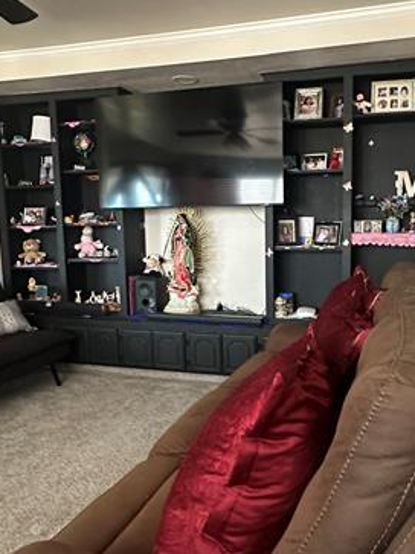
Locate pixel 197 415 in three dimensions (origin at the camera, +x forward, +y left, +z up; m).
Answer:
(1.91, 0.02, -0.54)

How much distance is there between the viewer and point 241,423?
970mm

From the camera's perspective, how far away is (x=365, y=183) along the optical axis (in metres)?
3.43

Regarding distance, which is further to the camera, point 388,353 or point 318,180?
point 318,180

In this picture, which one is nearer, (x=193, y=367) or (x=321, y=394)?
(x=321, y=394)

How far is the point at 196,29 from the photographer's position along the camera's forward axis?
3.28 metres

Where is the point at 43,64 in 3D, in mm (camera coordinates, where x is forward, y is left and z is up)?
(3834, 1186, 1586)

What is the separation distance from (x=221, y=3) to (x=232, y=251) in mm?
1805

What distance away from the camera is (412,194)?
10.7 feet

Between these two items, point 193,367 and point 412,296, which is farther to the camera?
point 193,367

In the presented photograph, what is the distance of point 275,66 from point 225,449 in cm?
308

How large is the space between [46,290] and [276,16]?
2.97m

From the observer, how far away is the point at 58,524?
2.15 metres

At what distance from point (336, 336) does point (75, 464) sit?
5.72 feet

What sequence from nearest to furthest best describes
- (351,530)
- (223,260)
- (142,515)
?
1. (351,530)
2. (142,515)
3. (223,260)

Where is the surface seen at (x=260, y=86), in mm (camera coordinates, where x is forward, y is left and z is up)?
(3392, -393, 1338)

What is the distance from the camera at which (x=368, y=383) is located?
747 mm

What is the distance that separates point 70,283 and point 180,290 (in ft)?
3.53

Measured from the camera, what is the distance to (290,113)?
3511mm

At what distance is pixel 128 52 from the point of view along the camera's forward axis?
3.54m

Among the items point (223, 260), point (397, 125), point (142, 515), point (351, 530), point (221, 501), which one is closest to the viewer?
point (351, 530)

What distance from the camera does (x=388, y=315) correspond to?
1255mm

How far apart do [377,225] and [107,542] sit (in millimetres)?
2744
